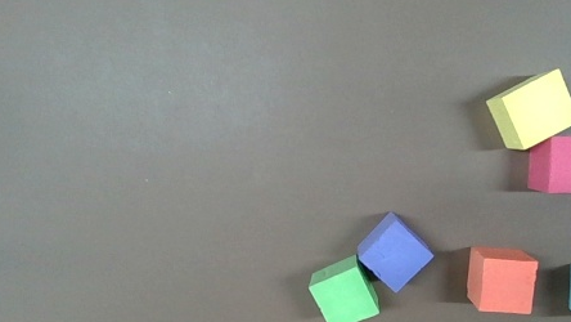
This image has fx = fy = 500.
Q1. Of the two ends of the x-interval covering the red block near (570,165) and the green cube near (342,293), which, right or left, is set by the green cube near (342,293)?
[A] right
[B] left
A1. B

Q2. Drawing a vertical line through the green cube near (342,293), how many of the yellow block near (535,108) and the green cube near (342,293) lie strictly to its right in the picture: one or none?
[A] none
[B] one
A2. B

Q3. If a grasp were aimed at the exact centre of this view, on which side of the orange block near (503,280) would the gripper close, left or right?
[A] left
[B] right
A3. A

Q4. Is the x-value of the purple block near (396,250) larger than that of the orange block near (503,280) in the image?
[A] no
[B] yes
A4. A

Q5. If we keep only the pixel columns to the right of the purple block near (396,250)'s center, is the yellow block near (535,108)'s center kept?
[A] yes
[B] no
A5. A

